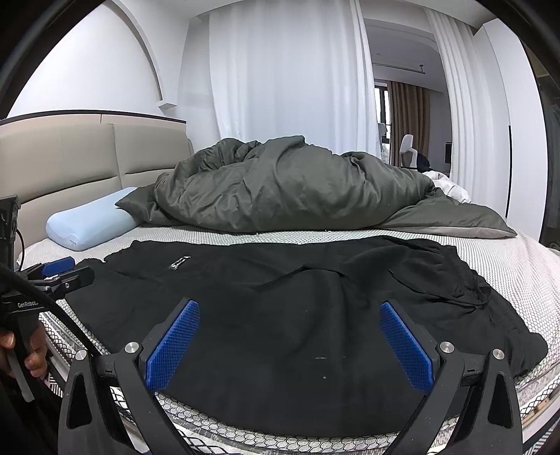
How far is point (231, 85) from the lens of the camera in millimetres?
1546

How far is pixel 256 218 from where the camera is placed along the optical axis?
2.156 feet

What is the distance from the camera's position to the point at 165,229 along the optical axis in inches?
28.19

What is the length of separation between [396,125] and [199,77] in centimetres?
317.2

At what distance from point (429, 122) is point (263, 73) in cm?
312.3

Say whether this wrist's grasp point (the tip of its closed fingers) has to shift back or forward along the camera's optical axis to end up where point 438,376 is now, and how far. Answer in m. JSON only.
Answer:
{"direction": "back", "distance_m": 0.080}

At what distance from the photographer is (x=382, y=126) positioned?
2.98 metres

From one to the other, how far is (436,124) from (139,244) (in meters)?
4.42

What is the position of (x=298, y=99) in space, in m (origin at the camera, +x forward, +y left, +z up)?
(1.607, -0.084, 1.237)

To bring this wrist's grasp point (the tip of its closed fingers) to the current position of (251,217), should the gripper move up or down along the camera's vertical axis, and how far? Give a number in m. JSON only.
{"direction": "up", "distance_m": 0.104}

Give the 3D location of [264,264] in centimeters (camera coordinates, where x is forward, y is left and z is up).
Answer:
(42.7, 4.9, -5.0)

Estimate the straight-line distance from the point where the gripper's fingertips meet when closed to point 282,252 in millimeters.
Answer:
352

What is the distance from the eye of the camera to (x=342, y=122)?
5.276 feet

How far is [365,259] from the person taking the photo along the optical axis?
0.34m

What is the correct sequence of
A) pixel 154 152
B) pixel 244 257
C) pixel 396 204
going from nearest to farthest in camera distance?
pixel 244 257 < pixel 396 204 < pixel 154 152

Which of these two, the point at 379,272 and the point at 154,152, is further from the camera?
the point at 154,152

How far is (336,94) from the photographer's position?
153.2 centimetres

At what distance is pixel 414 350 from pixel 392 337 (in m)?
0.02

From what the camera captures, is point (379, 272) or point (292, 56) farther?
point (292, 56)

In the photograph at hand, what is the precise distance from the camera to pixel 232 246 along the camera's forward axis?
523mm

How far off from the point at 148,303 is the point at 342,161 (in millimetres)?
666

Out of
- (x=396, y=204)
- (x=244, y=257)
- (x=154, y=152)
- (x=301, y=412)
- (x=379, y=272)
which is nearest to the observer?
(x=301, y=412)

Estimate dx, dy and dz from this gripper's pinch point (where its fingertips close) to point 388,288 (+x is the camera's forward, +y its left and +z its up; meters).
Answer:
(0.166, -0.150, -0.037)

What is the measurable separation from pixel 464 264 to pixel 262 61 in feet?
7.03

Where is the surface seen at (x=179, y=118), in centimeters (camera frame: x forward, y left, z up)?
(167.6, 108.4, 120.3)

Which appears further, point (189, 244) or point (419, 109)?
point (419, 109)

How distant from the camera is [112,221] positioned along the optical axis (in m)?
0.69
